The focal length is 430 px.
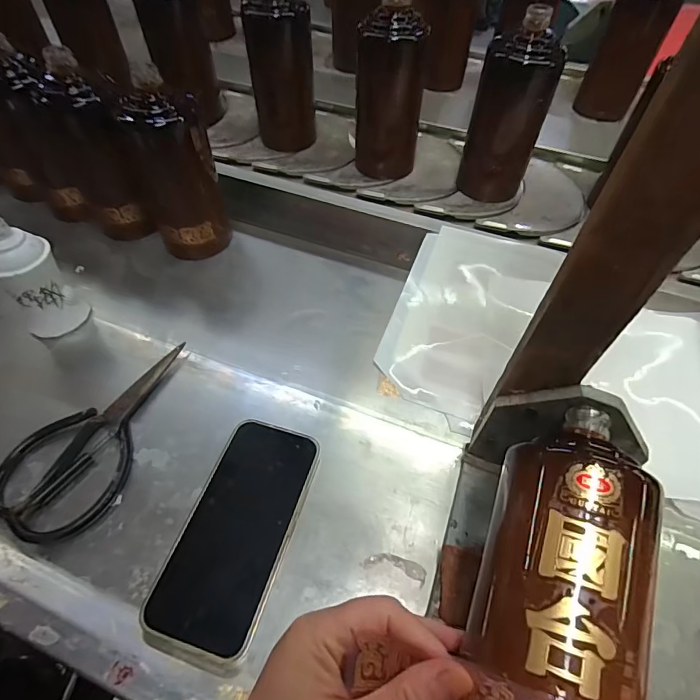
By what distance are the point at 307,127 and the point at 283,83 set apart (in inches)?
2.72

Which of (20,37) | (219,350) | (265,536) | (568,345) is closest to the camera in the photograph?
(568,345)

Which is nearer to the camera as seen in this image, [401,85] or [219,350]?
[219,350]

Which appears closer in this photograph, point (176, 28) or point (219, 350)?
point (219, 350)

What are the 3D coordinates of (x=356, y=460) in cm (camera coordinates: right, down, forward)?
(0.6, 9.3, 36.7)

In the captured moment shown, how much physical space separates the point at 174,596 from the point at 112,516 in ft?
0.29

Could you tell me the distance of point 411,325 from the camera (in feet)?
1.45

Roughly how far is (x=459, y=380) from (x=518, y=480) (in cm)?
16.8

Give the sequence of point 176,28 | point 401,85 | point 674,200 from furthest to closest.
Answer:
1. point 176,28
2. point 401,85
3. point 674,200

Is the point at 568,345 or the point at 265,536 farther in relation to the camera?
the point at 265,536

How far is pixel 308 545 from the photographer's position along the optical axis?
0.33 meters

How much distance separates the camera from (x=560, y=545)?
0.678 feet

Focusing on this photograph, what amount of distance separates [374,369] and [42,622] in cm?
30.8

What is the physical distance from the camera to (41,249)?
1.305 ft

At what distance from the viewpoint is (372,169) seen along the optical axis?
569 millimetres

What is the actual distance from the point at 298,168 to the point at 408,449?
41.2 cm

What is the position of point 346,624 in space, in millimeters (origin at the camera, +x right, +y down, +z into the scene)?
(-2, 136, 218)

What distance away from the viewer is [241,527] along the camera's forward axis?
0.32 m

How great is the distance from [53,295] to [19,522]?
208 millimetres

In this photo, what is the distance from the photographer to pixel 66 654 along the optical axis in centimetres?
28.1

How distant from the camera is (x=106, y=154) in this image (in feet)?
1.47

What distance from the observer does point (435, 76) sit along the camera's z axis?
67.0 cm

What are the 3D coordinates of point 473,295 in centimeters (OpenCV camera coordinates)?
(13.5, -6.0, 47.1)
